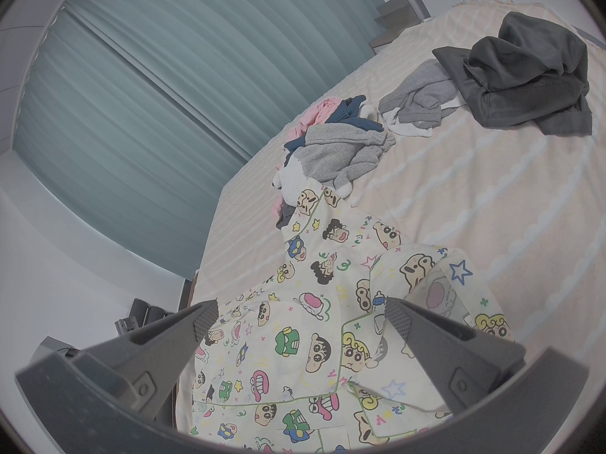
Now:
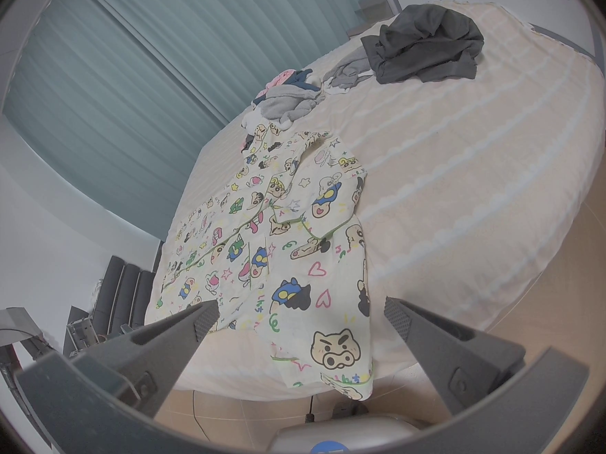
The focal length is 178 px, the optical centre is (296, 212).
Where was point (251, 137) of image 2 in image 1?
[291, 209]
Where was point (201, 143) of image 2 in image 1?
[221, 180]
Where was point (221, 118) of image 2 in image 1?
[241, 152]
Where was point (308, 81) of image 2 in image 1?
[362, 114]
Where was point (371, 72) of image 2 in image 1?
[456, 102]
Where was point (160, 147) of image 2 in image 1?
[177, 187]
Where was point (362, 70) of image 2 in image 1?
[445, 100]
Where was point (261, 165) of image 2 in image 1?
[319, 274]
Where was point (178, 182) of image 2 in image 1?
[200, 221]
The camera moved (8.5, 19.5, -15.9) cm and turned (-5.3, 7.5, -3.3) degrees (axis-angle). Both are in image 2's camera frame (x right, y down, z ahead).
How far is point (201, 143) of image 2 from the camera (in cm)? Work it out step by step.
In image 1: (221, 180)
Lens distortion: too large to triangulate
Depth ~ 143.4 cm
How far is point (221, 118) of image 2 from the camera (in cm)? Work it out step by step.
In image 1: (241, 152)
Lens distortion: too large to triangulate
Depth ~ 133.1 cm
